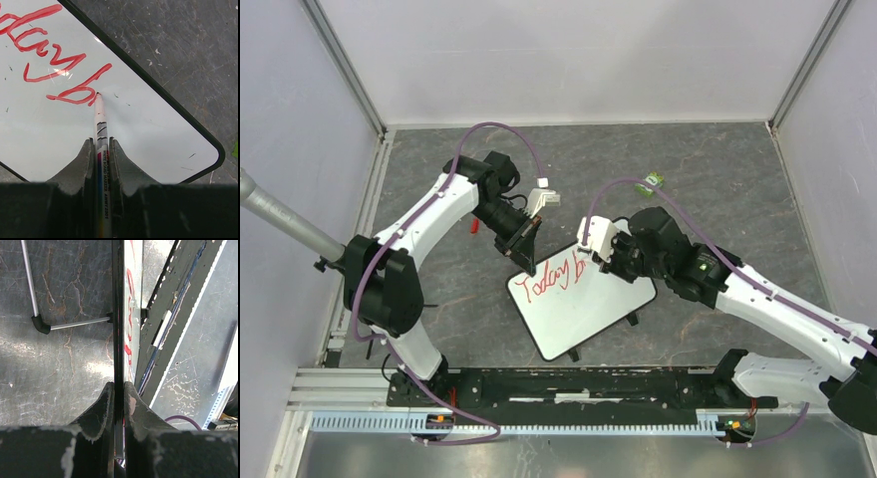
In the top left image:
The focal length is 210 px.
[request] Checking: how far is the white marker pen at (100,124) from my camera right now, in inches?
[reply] I'd estimate 6.2 in.
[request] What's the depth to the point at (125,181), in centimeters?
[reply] That's 7.5 cm.
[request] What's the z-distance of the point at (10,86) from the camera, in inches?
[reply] It's about 7.9 in away.
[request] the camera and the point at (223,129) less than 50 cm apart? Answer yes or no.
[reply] yes
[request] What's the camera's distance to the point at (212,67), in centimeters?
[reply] Around 40.5 cm.
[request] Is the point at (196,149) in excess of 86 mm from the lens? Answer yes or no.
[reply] yes
